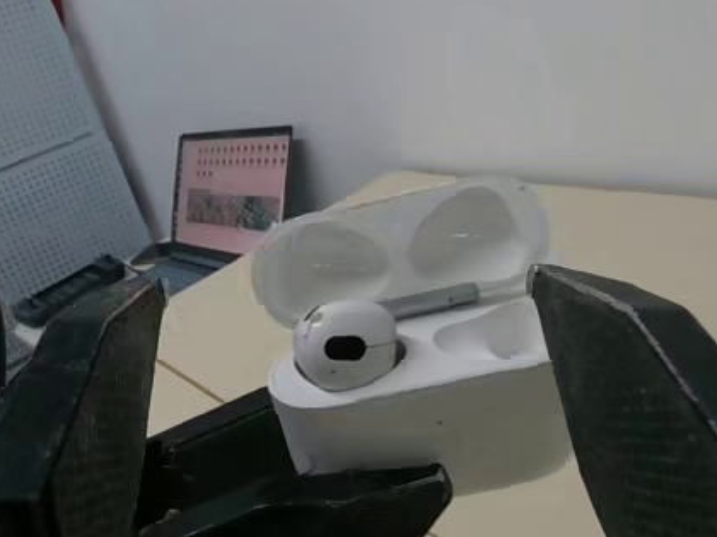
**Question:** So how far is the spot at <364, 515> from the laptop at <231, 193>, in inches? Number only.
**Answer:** 35

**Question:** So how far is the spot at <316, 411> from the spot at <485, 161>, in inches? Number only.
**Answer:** 27

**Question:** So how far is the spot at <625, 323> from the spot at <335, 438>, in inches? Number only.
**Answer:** 2

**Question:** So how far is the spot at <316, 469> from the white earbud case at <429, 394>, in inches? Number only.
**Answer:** 1

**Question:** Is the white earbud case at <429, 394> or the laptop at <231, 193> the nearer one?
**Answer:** white earbud case

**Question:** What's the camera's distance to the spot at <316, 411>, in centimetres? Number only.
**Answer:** 11

